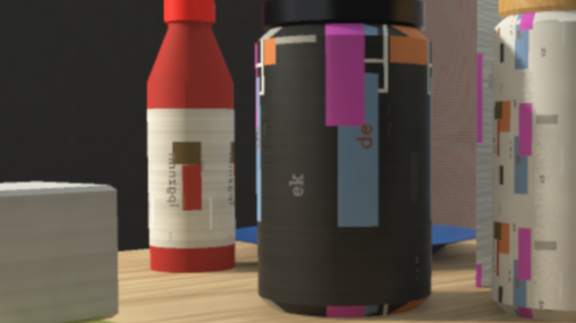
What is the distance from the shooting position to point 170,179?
1.984 feet

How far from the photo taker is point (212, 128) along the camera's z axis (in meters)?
0.606

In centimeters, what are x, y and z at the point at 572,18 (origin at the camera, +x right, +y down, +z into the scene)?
(11.9, -6.0, 42.4)

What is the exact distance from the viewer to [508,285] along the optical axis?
0.443 metres

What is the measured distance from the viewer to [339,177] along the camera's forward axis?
44.3 cm

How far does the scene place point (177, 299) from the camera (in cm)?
50.6

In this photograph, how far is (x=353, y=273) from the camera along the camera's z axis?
1.456 feet

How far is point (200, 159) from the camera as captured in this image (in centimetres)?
60.3

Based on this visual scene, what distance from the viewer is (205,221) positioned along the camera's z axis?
605 mm

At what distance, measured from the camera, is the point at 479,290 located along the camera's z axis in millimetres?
523
